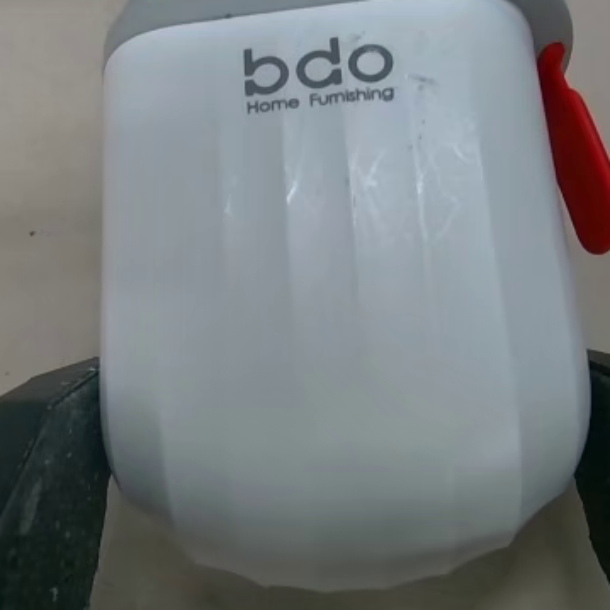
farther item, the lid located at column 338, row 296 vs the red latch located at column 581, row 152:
red latch
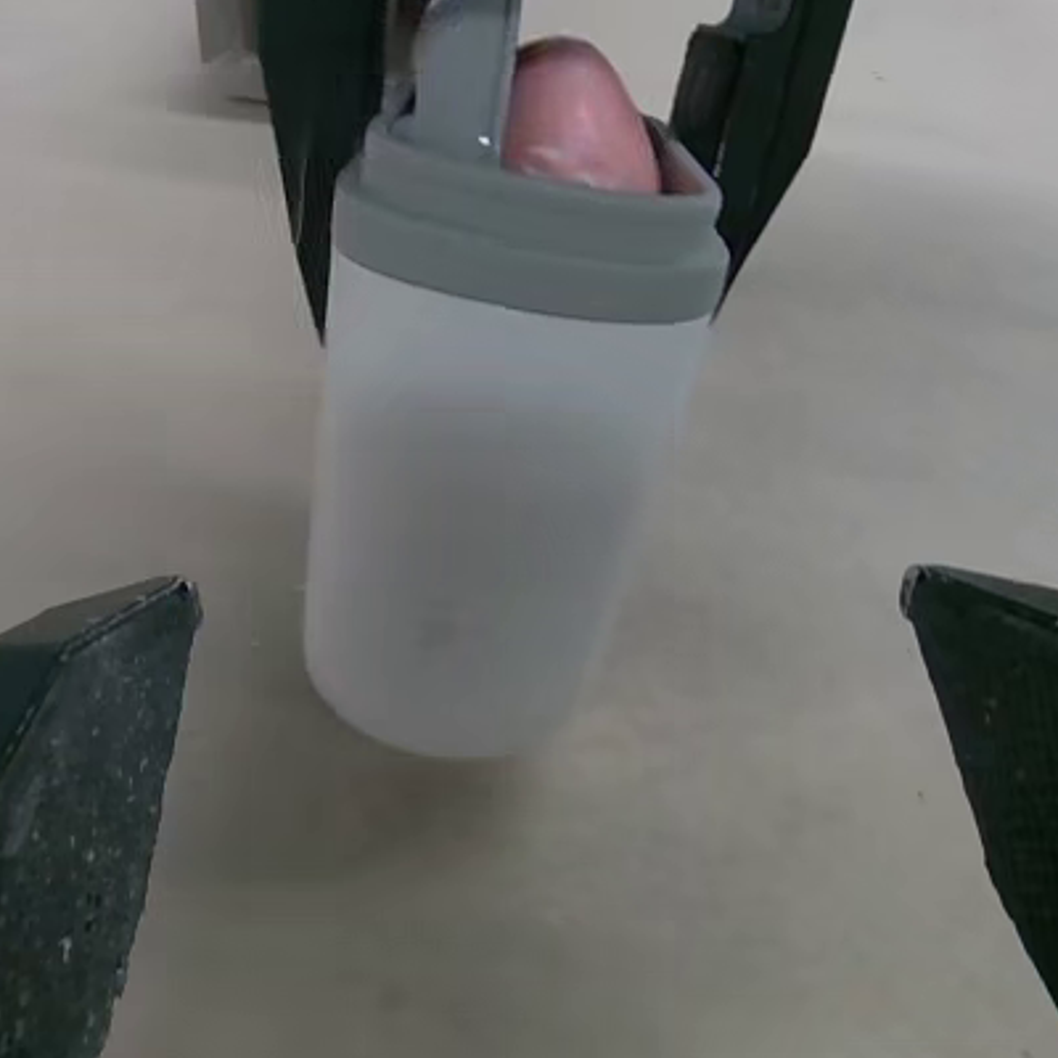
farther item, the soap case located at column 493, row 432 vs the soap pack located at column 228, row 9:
soap pack
